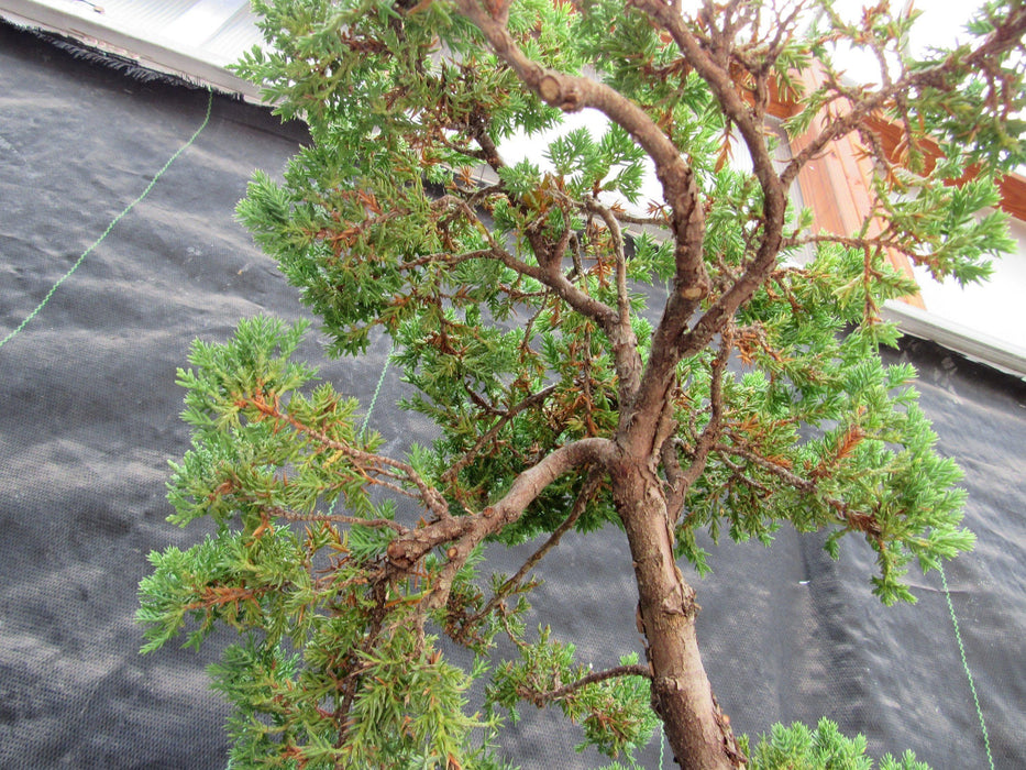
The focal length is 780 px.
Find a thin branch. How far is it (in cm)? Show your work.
Pixel: (494, 513)
Edges: (401, 568), (608, 440)
Apparent size = sqrt((608 - 401)**2 + (568 - 440)**2) = 243 px
Real size ~ 10.3 cm
Distance from the camera = focal length * real size / apparent size = 780 * 10.3 / 243 = 33.1 cm
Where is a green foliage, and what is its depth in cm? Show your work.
Pixel: (585, 703)
Edges: (504, 663), (653, 729)
Apparent size = sqrt((653 - 504)**2 + (729 - 663)**2) = 163 px
Real size ~ 9.3 cm
Distance from the camera = focal length * real size / apparent size = 780 * 9.3 / 163 = 44.5 cm
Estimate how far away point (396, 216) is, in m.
0.35
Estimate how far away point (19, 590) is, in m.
0.53
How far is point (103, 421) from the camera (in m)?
0.60
